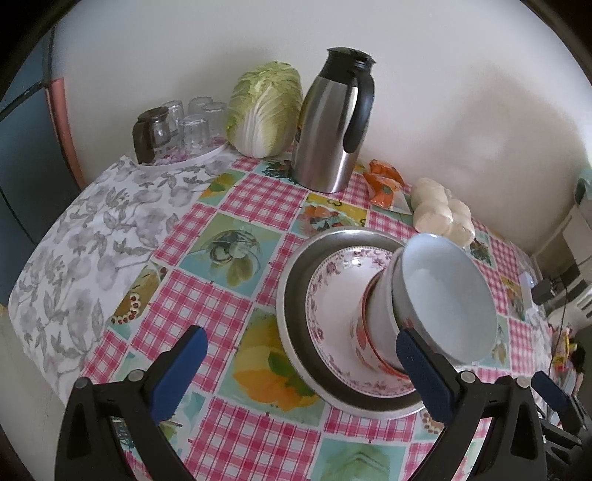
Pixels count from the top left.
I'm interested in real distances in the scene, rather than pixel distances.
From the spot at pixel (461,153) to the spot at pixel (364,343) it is 22 inches.
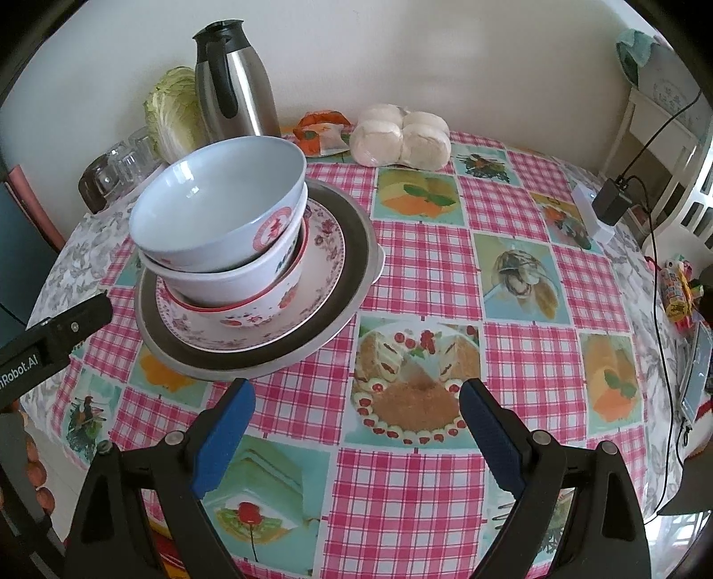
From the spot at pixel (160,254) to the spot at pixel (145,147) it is 23 inches.
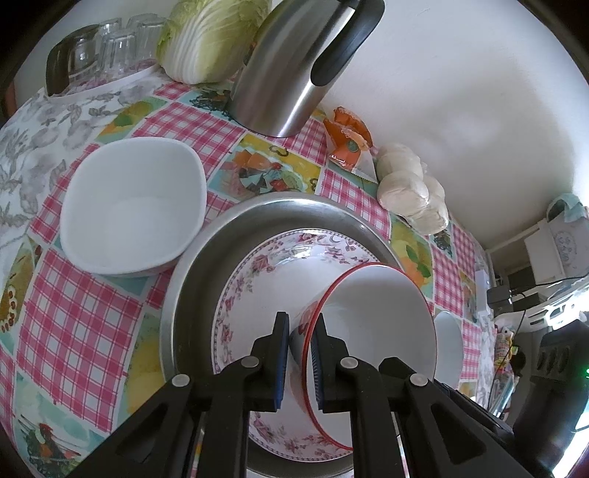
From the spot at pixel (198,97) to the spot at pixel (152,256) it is 10 inches.
